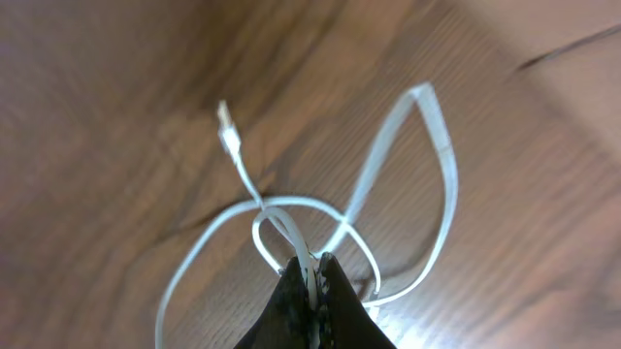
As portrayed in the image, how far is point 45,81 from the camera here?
0.178 meters

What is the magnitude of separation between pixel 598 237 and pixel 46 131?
1.137 feet

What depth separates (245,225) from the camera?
18.9cm

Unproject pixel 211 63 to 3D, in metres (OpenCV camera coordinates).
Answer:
(-0.056, -0.064, 0.182)

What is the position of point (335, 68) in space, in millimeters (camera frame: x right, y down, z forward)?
(16, -62, 187)

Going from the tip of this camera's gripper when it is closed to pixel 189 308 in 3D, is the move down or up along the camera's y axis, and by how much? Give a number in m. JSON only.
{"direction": "down", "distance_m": 0.047}

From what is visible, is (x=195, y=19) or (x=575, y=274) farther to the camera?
(x=575, y=274)

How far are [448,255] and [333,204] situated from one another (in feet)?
0.265

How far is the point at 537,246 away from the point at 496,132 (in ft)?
0.259

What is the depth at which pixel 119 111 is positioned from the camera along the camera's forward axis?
0.181m

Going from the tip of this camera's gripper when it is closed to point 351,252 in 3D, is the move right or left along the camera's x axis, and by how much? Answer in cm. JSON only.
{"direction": "right", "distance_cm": 2.7}

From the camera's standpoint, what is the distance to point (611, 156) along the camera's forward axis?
0.200m

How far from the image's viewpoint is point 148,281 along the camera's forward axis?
0.187 meters

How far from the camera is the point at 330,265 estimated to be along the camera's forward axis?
88 mm

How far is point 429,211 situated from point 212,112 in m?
0.145

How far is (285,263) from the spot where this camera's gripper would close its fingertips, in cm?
9.9

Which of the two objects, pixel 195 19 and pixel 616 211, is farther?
pixel 616 211

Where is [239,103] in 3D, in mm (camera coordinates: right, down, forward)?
(-40, -41, 185)

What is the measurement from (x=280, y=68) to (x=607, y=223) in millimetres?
232

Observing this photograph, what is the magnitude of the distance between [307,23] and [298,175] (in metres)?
0.090

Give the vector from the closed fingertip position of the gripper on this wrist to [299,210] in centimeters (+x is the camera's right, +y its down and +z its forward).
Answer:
(-0.5, -1.2, 9.5)

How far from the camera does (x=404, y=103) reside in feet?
0.625

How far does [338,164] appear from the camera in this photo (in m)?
0.190

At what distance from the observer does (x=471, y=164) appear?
0.195 meters
